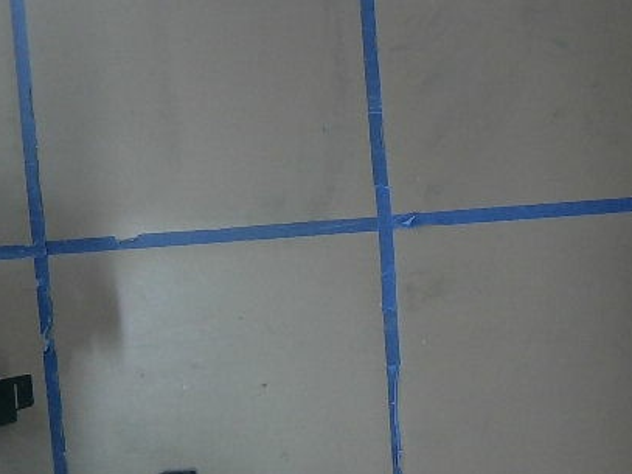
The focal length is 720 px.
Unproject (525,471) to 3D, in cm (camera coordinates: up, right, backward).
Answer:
(-16.6, 14.8, -50.4)

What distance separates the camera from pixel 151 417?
52.2 cm

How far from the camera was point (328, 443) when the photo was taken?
1.684 ft

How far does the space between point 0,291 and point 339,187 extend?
0.823 feet

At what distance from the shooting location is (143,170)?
1.680 ft

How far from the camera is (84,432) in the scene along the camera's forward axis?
526 mm

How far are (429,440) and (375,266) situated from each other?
0.423 feet

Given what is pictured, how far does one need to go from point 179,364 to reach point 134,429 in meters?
0.06

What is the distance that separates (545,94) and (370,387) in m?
0.24

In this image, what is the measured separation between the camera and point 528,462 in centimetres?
50.3

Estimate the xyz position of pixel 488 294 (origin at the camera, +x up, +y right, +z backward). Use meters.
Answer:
(-0.040, 0.120, -0.499)

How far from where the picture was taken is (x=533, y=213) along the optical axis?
0.49m

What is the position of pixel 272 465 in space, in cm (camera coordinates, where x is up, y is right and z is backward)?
(-16.2, -3.1, -51.7)

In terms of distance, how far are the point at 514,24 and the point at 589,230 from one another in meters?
0.15

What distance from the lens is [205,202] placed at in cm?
51.0

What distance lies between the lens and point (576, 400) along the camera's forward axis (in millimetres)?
498

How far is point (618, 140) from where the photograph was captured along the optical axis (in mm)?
485

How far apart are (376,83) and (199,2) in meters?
0.13
